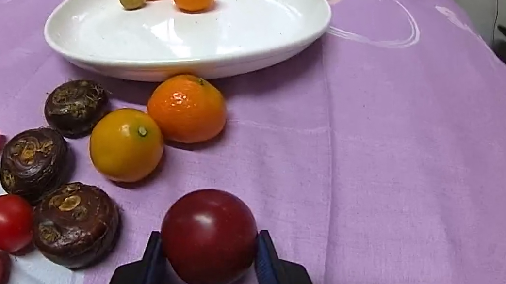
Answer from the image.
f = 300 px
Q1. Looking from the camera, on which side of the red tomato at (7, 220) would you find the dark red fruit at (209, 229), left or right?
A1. Right.

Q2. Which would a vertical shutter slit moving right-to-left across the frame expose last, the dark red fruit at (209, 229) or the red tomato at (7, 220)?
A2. The red tomato.

